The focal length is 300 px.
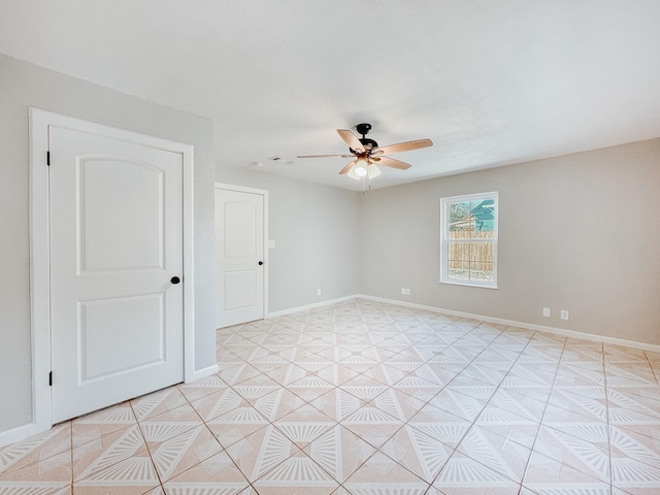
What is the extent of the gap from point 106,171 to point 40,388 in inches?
59.6

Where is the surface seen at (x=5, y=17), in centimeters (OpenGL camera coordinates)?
(-164, 117, -150)

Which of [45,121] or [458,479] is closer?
[458,479]

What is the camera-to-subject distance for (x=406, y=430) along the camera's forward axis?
1.96m

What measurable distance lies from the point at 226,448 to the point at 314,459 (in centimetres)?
55

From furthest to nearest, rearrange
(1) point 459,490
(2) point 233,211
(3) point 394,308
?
(3) point 394,308
(2) point 233,211
(1) point 459,490

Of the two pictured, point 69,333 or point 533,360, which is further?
point 533,360

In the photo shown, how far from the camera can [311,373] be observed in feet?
9.23

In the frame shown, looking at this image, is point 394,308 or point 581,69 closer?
point 581,69

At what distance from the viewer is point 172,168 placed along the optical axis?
98.3 inches

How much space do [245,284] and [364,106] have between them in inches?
123

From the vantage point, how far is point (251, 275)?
4602 mm

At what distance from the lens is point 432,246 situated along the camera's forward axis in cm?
521

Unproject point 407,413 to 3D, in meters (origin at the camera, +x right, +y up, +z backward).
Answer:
(0.57, -1.21, -2.17)

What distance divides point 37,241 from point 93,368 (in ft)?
3.13

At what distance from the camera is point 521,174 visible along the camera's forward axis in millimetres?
4211

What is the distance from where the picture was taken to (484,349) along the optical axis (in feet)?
11.2

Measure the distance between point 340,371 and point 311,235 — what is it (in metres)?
3.01

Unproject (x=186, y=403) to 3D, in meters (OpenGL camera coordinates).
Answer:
(-1.11, -1.21, -2.29)

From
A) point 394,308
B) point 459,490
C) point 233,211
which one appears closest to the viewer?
point 459,490

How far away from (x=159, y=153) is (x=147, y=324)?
140cm

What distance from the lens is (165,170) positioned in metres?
2.46

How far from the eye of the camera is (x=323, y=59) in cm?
186
